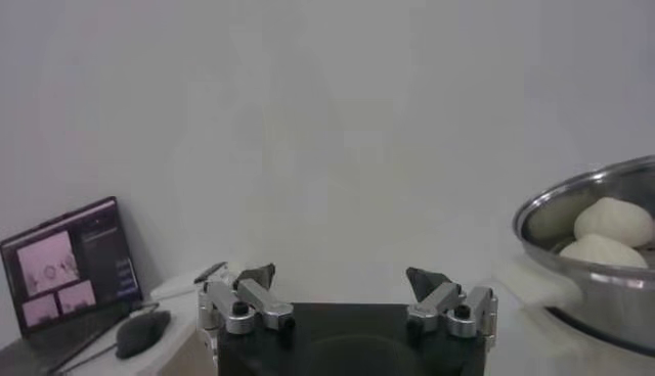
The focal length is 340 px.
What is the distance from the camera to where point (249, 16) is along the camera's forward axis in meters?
0.696

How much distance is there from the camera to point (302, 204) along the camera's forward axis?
728 mm

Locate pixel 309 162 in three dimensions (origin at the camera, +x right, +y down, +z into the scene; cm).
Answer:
(-3.8, -6.5, 71.4)

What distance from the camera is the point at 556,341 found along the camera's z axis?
31.8 cm

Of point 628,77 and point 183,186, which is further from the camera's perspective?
point 183,186

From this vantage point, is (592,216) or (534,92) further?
(534,92)

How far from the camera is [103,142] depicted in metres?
0.786

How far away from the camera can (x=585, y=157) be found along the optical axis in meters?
0.631

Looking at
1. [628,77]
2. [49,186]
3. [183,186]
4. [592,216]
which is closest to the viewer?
[592,216]

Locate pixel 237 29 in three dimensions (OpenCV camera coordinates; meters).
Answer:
(-0.188, -0.345, 0.703)

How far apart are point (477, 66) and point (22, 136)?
1053 mm

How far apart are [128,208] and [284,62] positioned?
1.646 feet

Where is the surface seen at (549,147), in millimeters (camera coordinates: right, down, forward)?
(422, -88, 638)

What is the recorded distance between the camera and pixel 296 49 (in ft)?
2.259

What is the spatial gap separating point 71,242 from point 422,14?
3.072 ft

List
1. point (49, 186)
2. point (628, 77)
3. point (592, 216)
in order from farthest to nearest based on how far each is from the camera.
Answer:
point (49, 186)
point (628, 77)
point (592, 216)

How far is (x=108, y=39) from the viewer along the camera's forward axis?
29.70 inches

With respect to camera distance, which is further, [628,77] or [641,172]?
[628,77]

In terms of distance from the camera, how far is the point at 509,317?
22.60 inches

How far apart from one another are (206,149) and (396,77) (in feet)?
1.424

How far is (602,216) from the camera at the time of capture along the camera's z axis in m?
0.404

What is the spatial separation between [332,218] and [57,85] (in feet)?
2.355

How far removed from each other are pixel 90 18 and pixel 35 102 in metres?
0.247
